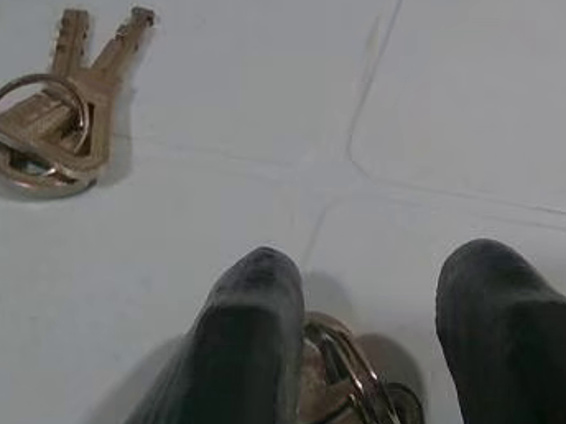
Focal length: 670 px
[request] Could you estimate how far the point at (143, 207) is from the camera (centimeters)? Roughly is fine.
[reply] ~13 centimeters
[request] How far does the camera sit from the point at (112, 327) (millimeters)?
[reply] ~118 millimeters
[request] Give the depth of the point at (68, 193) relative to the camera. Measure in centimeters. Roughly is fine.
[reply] ~13 centimeters
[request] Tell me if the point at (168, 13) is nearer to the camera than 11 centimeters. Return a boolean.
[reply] false
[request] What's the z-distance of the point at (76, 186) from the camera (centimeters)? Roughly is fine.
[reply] ~13 centimeters
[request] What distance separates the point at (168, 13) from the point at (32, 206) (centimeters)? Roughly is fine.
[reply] ~6 centimeters
